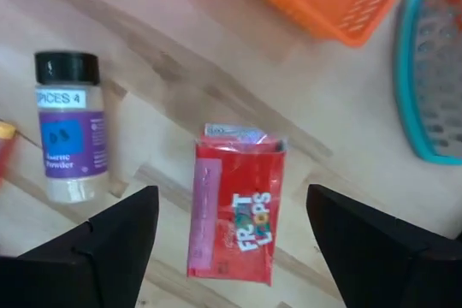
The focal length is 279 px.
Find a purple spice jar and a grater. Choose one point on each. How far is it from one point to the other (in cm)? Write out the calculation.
Purple spice jar: pixel (67, 128), depth ≈ 19.7 cm
Grater: pixel (446, 85), depth ≈ 19.6 cm
Gap in the image plane ≈ 27.2 cm
Depth gap = 19.7 - 19.6 = 0.1 cm
Straight-line distance = √(gap in the image plane² + depth gap²) = √(27.2² + 0.1²) = 27.2 cm
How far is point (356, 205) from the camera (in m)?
0.084
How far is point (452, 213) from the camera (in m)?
0.248
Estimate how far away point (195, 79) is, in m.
0.235
